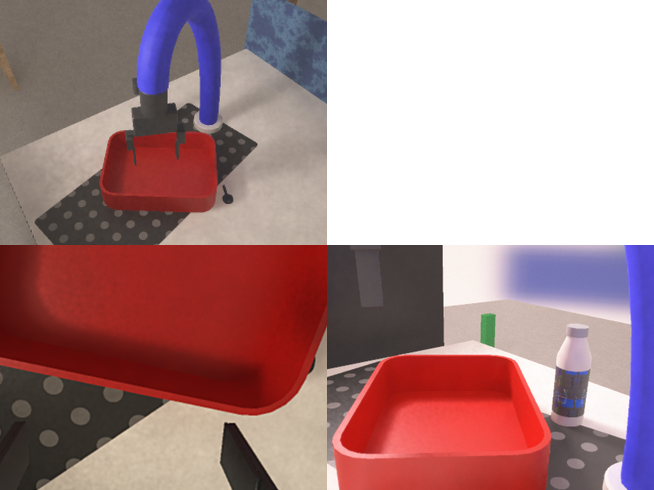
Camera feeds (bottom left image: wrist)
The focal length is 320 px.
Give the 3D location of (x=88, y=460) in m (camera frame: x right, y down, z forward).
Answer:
(-0.087, 0.106, 0.361)

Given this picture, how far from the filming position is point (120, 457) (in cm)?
36.4

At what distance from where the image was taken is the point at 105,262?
290 mm

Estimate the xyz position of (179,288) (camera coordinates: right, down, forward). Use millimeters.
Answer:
(15, -77, 306)

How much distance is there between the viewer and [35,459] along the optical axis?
0.354 meters

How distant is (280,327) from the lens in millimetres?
320

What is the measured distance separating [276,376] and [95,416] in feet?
0.612

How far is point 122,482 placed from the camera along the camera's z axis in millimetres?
375

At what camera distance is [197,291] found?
309 mm

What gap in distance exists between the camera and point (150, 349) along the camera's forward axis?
32.3 cm

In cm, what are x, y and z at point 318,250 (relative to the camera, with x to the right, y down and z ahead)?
(13.2, -10.2, 28.4)

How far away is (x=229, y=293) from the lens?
1.027 ft

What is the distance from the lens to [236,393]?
31.3cm
